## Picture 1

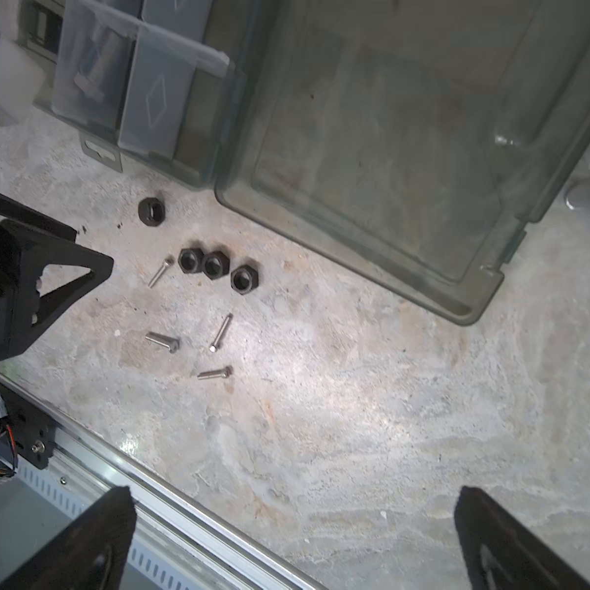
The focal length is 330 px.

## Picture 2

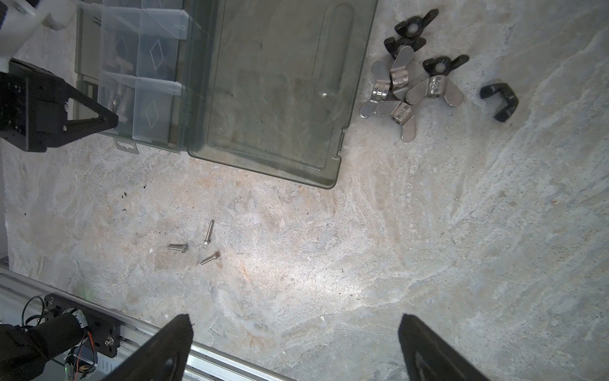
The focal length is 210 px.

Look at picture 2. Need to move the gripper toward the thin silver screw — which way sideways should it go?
left
